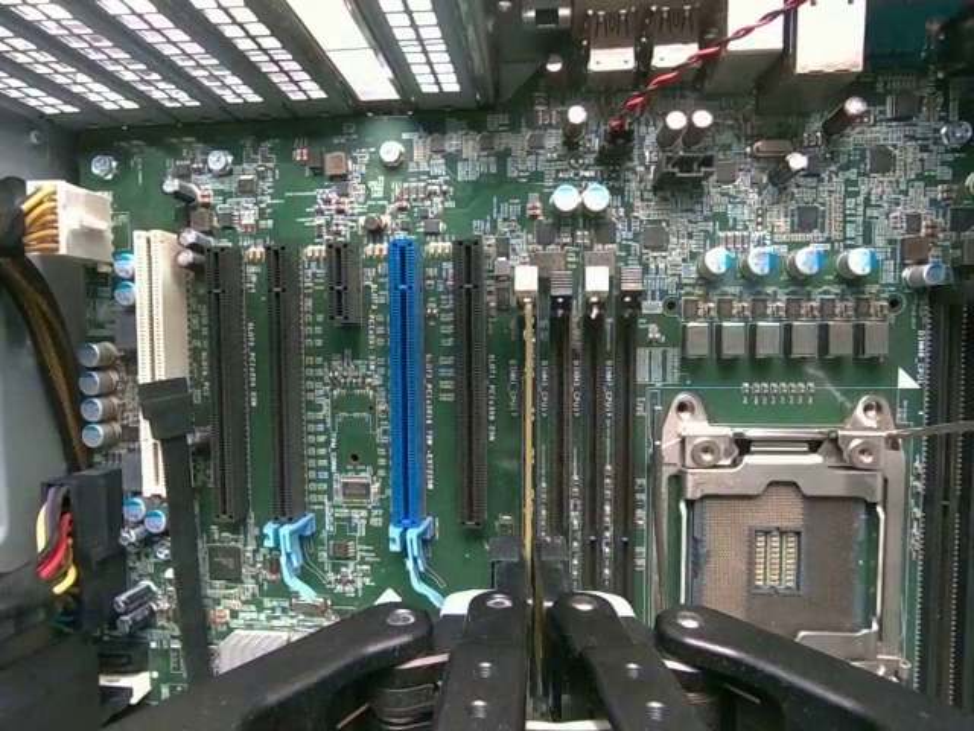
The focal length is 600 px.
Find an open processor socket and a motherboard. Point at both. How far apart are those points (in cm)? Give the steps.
Open processor socket: at (776, 533), depth: about 18.5 cm
Motherboard: at (609, 274), depth: about 18.2 cm
Gap across the image: about 9.6 cm
Depth gap = 18.5 - 18.2 = 0.3 cm
Straight-line distance = sqrt(gap across the image^2 + depth gap^2) = sqrt(9.6^2 + 0.3^2) = 9.6 cm
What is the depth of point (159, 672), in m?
0.212
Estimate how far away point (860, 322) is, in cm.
18.1
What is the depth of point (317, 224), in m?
0.198
